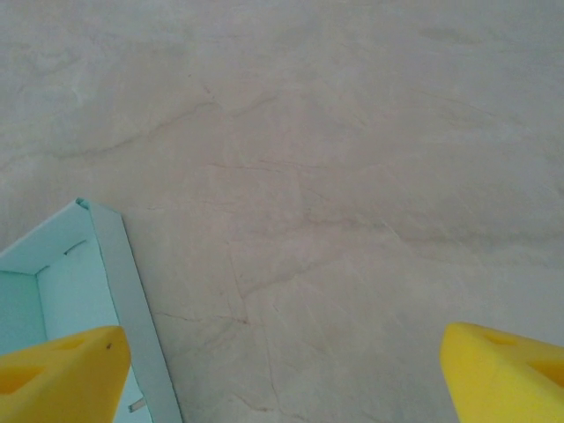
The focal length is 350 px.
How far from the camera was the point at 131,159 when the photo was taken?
313 millimetres

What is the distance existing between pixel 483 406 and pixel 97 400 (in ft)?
0.290

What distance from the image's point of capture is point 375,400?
19.6cm

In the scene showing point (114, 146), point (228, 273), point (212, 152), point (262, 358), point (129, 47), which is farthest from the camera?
point (129, 47)

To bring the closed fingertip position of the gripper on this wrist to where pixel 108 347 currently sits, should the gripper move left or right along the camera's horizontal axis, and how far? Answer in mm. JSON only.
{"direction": "left", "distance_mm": 44}

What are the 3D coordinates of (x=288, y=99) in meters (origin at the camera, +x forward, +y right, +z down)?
(0.276, 0.009, -0.091)

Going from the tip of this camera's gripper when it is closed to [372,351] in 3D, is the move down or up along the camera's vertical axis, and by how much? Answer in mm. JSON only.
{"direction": "down", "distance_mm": 47}

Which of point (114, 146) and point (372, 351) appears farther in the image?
point (114, 146)

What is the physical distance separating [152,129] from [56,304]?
172 millimetres

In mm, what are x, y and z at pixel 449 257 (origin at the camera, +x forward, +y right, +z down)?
(205, 102, 27)

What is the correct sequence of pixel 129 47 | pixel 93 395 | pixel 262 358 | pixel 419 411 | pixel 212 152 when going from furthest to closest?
pixel 129 47
pixel 212 152
pixel 262 358
pixel 419 411
pixel 93 395

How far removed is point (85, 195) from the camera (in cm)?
32.0

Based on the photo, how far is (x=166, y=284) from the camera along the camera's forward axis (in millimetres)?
263

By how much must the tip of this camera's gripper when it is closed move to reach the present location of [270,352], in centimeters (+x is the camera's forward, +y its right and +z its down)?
(13.0, -0.7, 5.5)

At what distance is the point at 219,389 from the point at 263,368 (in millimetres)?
34

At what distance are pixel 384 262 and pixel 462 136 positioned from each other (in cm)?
9.7

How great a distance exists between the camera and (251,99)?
288 millimetres

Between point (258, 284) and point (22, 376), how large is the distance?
0.172 meters

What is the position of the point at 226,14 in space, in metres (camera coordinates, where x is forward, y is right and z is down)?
(0.328, -0.050, -0.189)

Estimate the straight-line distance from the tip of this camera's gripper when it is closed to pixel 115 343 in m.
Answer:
0.044

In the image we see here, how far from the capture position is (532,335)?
181 mm

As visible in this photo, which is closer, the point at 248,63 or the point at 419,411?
the point at 419,411

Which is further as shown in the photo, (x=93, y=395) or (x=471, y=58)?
(x=471, y=58)

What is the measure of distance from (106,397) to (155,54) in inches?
13.41

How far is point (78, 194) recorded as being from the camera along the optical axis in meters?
0.323

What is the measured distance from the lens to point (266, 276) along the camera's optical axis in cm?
23.9

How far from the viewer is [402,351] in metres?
0.199
